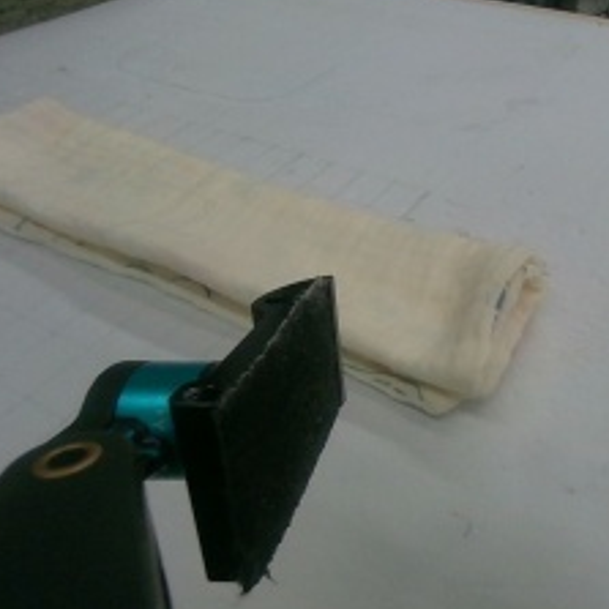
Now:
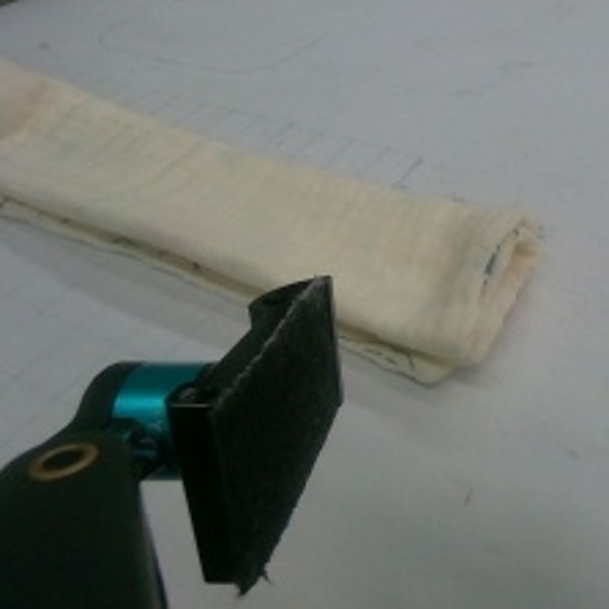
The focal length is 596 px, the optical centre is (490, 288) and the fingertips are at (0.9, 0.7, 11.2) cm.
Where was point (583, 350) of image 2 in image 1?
[585, 387]
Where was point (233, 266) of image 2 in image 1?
[247, 293]
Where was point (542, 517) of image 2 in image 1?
[540, 552]
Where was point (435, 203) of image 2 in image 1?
[444, 237]
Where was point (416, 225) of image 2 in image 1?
[426, 259]
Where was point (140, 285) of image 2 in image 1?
[153, 309]
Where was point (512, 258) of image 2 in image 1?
[520, 294]
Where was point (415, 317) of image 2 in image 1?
[429, 352]
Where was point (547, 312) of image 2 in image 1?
[549, 349]
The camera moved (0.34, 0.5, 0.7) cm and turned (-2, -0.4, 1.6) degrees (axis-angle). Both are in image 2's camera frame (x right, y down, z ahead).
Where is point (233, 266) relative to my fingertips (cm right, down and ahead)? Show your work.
Same point in image 1: (247, 293)
Lens distortion: small
Without the rotation = (247, 293) rotated by (2, 0.4, -1.6) degrees = (252, 279)
Parallax in x = 252 - 233 = 19 px
Pixels from centre = 252 - 490 = -238 px
Depth = (focal length * move right - pixels from centre * move ahead) / parallax = (596 * 0.34 - (-238) * 0.7) / 19 = (202.64 - (-166.6)) / 19 = 369.24 / 19 = 19.4 cm
Right of the camera = (x - centre x) * depth / focal length = (233 - 490) * 19.4 / 596 = -8.4 cm
Down from the camera = (y - centre y) * depth / focal length = (266 - 288) * 19.4 / 596 = -0.7 cm
Offset = (right, down, depth) - fingertips = (-8.4, -0.7, 19.4) - (0.9, 0.7, 11.2) = (-9.3, -1.4, 8.2) cm
Between the fingers? no
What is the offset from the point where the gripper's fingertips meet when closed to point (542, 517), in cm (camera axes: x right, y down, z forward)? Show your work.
Same point in image 1: (540, 552)
Lens distortion: small
Without the rotation = (540, 552) rotated by (2, 0.4, -1.6) degrees = (550, 526)
Parallax in y = 526 - 517 = 9 px, too small to triangulate
Depth by eye ≈ 15.9 cm
Right of the camera = (x - centre x) * depth / focal length = (542 - 490) * 15.9 / 596 = 1.4 cm
Down from the camera = (y - centre y) * depth / focal length = (517 - 288) * 15.9 / 596 = 6.1 cm
Offset = (right, down, depth) - fingertips = (1.4, 6.1, 15.9) - (0.9, 0.7, 11.2) = (0.5, 5.4, 4.7) cm
Between the fingers? no
